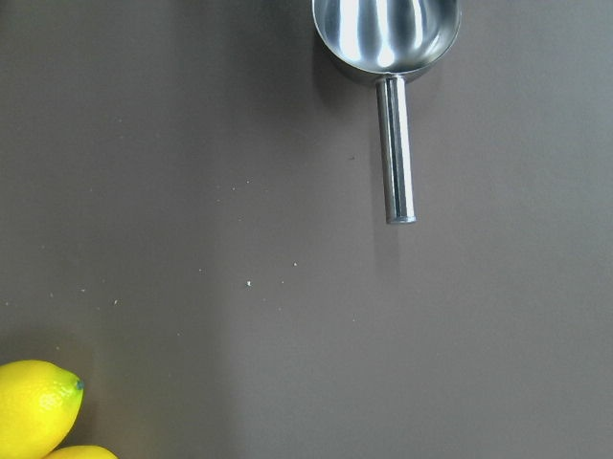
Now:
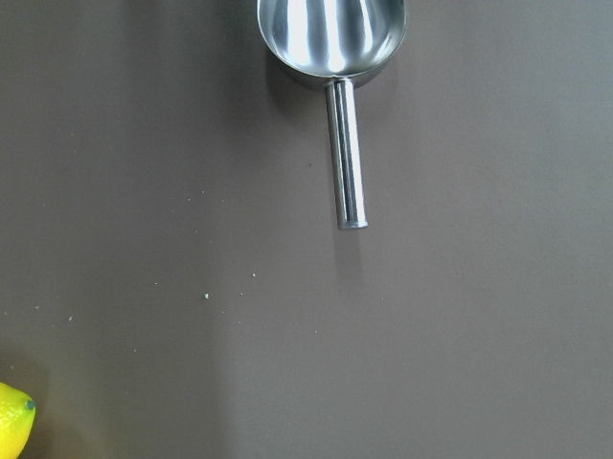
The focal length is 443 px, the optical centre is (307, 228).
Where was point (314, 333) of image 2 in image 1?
[352, 321]
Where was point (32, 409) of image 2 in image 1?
[80, 389]
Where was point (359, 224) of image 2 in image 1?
[408, 219]
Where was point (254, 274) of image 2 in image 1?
[295, 264]
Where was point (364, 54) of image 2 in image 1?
[413, 50]
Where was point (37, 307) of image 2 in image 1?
[83, 290]
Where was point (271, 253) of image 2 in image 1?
[312, 244]
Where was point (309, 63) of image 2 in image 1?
[360, 58]
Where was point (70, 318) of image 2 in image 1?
[115, 302]
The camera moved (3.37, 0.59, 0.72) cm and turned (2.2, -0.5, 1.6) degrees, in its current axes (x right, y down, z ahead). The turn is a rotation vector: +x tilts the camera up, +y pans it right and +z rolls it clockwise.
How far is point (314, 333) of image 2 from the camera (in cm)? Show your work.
Match in image 1: (352, 321)
Lens distortion: small
With the camera's turn undone = (352, 321) rotated by (-2.2, 0.5, -1.6) degrees = (359, 338)
Disparity in x = 359 - 314 = 45 px
Pixels from centre = 359 - 307 = 52 px
Depth = (focal length * move right - pixels from centre * move ahead) / disparity = (443 * 3.37 - 52 * 0.72) / 45 = (1492.91 - 37.44) / 45 = 1455.47 / 45 = 32.3 cm
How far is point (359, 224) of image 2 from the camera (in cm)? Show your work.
Match in image 1: (408, 219)
Lens distortion: small
With the camera's turn undone = (408, 219) rotated by (-2.2, 0.5, -1.6) degrees = (412, 233)
Disparity in x = 412 - 359 = 53 px
Pixels from centre = 412 - 307 = 105 px
Depth = (focal length * move right - pixels from centre * move ahead) / disparity = (443 * 3.37 - 105 * 0.72) / 53 = (1492.91 - 75.6) / 53 = 1417.31 / 53 = 26.7 cm
